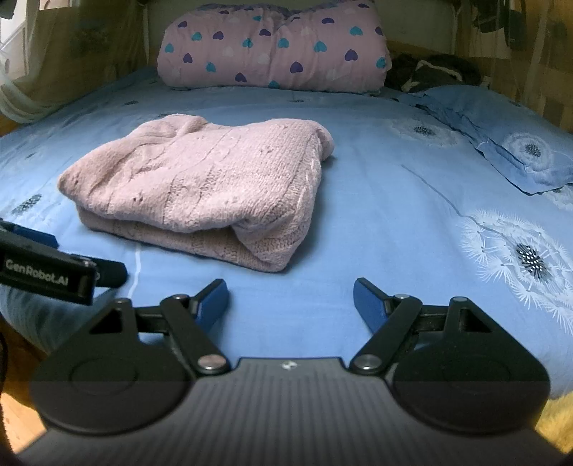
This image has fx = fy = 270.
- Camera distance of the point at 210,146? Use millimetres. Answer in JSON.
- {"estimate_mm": 196}
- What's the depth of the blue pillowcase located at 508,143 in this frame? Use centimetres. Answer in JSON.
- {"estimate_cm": 36.2}
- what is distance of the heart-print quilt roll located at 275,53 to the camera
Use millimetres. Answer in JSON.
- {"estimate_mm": 741}
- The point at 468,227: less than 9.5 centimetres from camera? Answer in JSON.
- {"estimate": false}
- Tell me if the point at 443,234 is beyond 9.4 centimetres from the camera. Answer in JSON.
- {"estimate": true}
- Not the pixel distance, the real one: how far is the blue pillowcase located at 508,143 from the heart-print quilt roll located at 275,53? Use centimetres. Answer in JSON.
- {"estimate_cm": 72.0}
